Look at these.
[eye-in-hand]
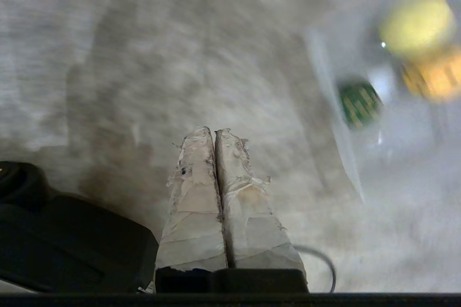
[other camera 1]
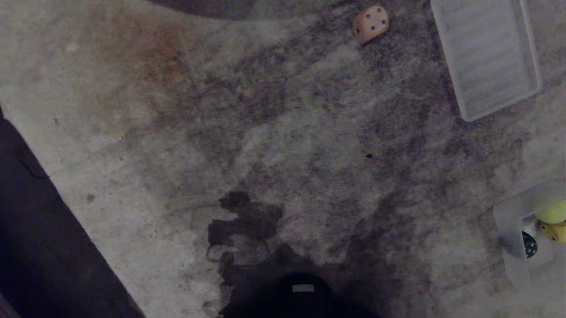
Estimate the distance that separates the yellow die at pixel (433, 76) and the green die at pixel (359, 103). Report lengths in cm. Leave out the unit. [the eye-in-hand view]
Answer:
10.1
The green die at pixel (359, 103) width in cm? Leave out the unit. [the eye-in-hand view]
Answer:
5.5
